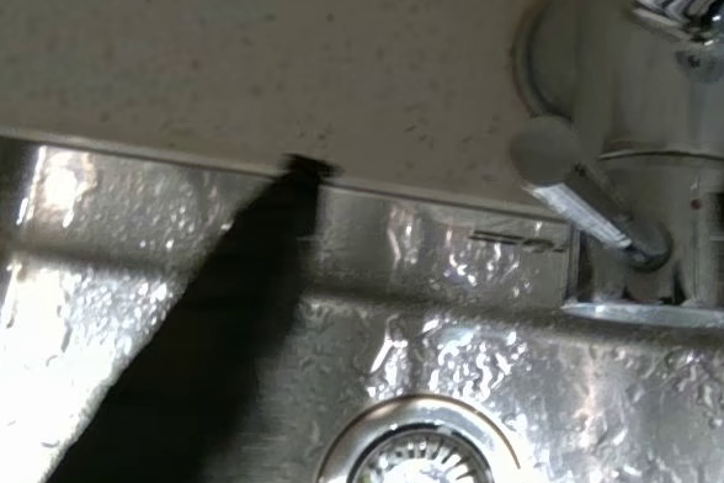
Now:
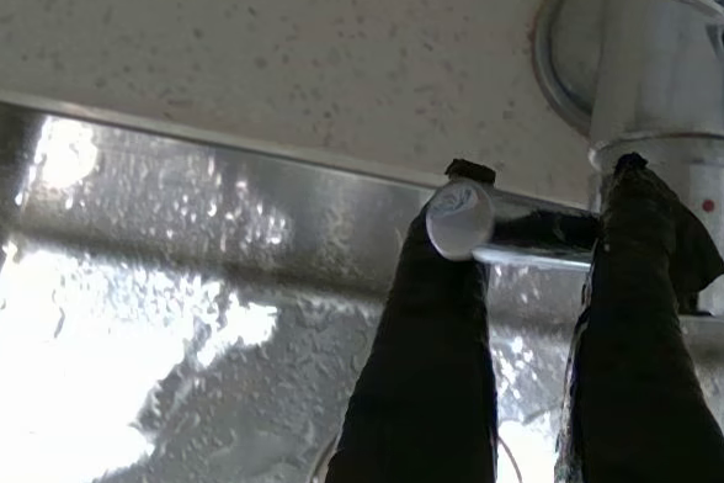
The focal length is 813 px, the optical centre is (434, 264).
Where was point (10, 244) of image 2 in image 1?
[14, 263]
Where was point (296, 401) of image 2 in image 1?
[299, 402]
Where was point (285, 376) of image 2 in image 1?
[288, 378]
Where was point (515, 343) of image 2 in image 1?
[509, 336]
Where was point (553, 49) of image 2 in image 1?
[533, 65]
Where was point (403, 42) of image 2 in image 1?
[390, 64]
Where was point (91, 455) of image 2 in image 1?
hidden
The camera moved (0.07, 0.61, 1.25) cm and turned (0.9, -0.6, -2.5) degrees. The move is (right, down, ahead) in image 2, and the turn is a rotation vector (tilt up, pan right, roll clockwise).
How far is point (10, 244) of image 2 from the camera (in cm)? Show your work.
In image 1: (14, 263)
Lens distortion: small
With the camera's turn undone = (14, 263) rotated by (-0.9, 0.6, 2.5) degrees = (25, 258)
Disparity in x = 25 − 10 = 15 px
Pixels from centre = 25 − 434 = -409 px
Depth = (focal length × move right − pixels from centre × move ahead) ÷ disparity = (813 × 0.07 − (-409) × 1.25) ÷ 15 = (56.91 − (-511.25)) ÷ 15 = 568.16 ÷ 15 = 37.9 cm
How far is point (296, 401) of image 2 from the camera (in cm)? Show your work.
In image 1: (299, 402)
Lens distortion: small
With the camera's turn undone = (299, 402) rotated by (-0.9, 0.6, 2.5) degrees = (301, 409)
Disparity in y = 409 − 401 = 8 px, too small to triangulate
Depth by eye ≈ 40.6 cm
